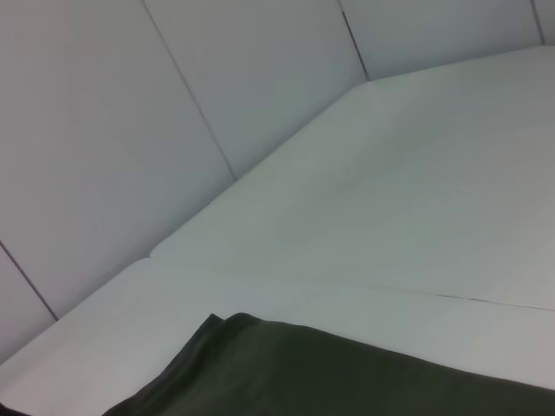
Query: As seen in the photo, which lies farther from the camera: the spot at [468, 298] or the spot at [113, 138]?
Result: the spot at [113, 138]
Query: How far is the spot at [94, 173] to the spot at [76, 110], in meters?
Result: roughly 0.096 meters
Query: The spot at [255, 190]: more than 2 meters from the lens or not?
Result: no
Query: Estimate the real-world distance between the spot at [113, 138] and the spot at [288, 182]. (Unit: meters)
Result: roughly 0.276 meters
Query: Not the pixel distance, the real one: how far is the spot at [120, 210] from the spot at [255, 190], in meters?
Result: roughly 0.214 meters
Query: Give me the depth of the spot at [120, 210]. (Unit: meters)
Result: roughly 0.972 meters
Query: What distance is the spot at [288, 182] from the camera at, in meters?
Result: roughly 0.964 meters
